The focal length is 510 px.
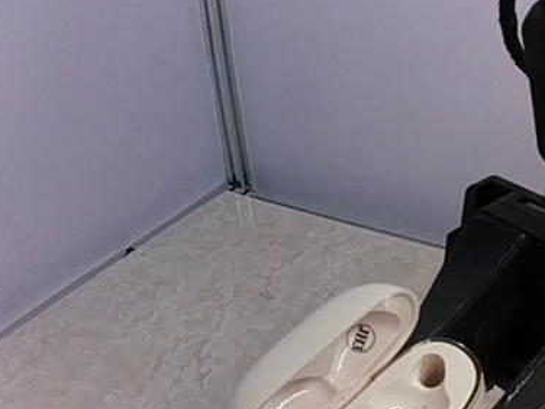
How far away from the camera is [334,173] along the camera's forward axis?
796 millimetres

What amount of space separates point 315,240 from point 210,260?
14.3 cm

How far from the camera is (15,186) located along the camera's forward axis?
0.61 metres

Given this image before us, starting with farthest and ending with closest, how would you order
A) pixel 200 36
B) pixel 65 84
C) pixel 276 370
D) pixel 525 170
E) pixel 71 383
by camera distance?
1. pixel 200 36
2. pixel 65 84
3. pixel 525 170
4. pixel 71 383
5. pixel 276 370

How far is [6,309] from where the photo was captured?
2.055 ft

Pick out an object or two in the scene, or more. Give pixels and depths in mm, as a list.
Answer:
- white charging case [341, 358]: 111 mm

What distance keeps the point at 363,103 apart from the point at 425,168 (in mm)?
127

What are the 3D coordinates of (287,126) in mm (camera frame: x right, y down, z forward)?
(24, -124, 815)

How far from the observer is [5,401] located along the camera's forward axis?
0.49 metres

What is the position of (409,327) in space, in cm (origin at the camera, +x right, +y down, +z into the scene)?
(3.2, 2.9, 11.5)

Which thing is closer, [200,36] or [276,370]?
[276,370]

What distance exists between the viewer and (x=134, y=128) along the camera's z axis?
73.8 cm

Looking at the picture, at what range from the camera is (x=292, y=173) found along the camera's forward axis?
856 mm

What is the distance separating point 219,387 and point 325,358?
16.07 inches

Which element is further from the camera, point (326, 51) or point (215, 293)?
point (326, 51)

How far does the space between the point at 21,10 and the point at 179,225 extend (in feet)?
1.27

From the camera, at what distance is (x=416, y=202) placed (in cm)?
72.2

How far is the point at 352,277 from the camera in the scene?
606 mm
